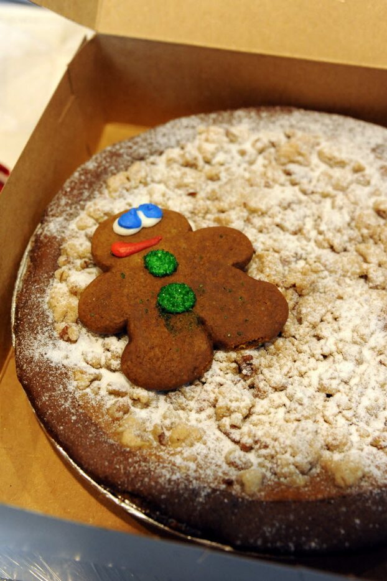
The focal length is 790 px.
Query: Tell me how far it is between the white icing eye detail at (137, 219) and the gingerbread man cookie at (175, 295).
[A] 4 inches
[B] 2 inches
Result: [B]
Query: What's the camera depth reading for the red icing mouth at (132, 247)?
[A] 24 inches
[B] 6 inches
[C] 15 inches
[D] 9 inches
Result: [C]
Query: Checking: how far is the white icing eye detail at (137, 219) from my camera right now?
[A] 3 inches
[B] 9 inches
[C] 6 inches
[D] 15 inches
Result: [D]
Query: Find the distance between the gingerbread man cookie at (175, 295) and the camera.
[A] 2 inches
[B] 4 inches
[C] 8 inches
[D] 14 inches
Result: [D]
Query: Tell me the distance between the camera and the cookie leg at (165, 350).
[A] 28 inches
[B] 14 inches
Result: [B]
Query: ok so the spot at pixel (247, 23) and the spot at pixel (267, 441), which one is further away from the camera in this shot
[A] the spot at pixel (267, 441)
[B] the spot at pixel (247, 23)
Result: [B]
